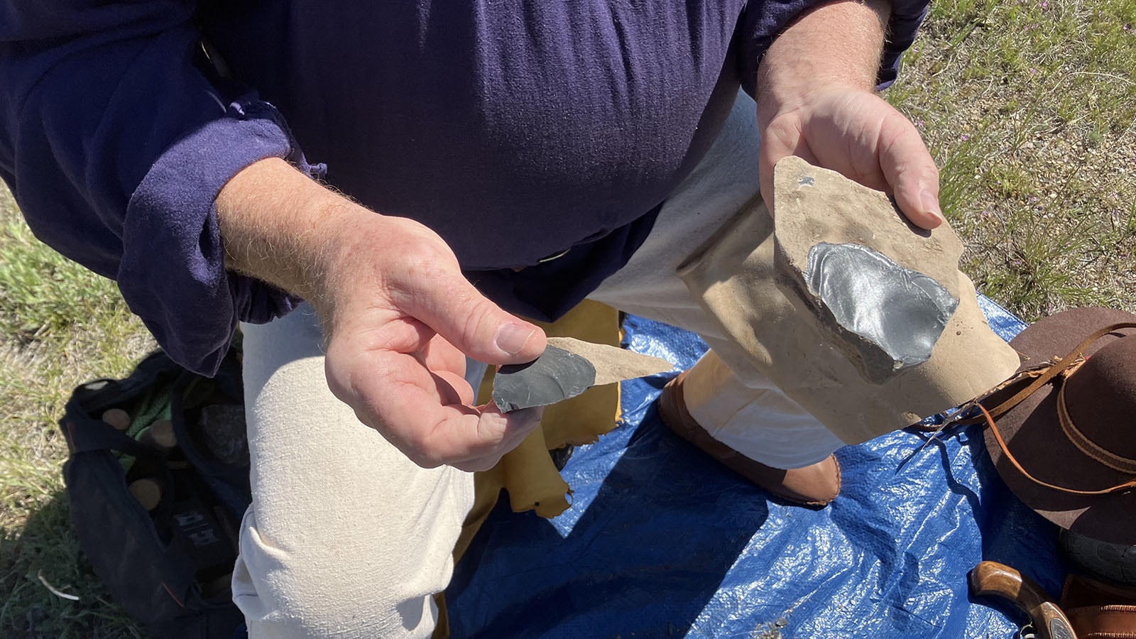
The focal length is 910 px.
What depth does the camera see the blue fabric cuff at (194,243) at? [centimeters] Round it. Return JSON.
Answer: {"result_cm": 44}
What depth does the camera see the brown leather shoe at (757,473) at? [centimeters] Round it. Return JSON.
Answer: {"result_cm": 80}
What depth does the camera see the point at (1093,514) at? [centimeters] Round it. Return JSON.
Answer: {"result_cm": 74}
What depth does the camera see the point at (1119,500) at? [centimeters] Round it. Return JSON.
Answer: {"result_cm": 73}
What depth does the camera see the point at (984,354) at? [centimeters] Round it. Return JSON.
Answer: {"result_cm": 55}
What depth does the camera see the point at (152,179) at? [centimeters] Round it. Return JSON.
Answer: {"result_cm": 44}
